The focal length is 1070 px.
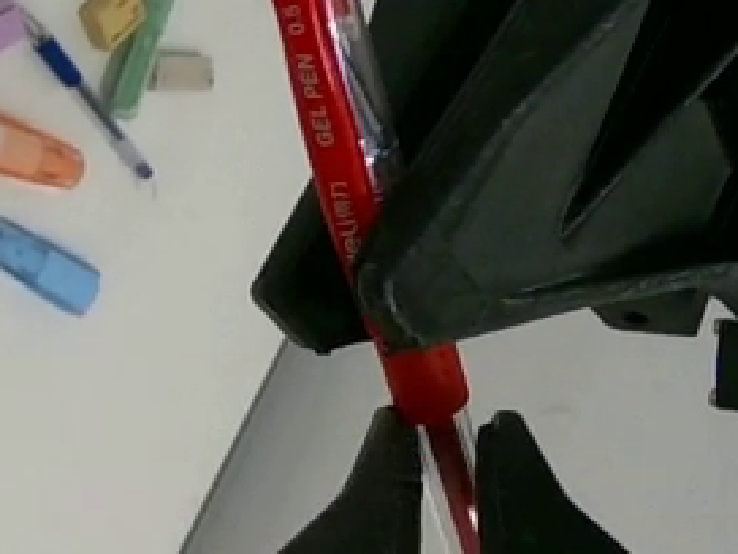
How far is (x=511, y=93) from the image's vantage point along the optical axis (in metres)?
0.135

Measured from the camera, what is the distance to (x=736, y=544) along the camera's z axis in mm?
727

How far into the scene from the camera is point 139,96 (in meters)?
0.565

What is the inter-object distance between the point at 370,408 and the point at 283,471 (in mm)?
81

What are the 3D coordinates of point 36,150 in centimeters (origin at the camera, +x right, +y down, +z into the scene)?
(-15.5, -5.9, 51.9)

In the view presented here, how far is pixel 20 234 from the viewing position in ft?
1.718

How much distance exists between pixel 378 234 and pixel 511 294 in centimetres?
2.3

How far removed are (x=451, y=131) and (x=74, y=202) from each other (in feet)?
1.513

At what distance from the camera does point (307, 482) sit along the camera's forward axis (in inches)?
32.12

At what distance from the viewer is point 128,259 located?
61.8 cm

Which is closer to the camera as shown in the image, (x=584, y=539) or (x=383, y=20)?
(x=584, y=539)

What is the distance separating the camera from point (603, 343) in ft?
2.733

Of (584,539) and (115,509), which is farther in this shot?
(115,509)

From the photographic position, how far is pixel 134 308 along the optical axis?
63.3cm

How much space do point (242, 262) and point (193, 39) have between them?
0.542ft

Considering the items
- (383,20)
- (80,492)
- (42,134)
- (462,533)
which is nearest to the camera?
(462,533)

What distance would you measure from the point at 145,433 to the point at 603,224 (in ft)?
1.818

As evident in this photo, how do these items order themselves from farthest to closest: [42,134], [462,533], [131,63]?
1. [131,63]
2. [42,134]
3. [462,533]

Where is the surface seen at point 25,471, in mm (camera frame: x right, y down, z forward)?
(-178, 102, 575)

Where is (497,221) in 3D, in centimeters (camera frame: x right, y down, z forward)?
(1.6, -0.7, 13.5)

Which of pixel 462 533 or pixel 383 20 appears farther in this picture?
pixel 383 20

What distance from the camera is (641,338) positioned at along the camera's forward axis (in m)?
0.829

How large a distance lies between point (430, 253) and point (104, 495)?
557mm
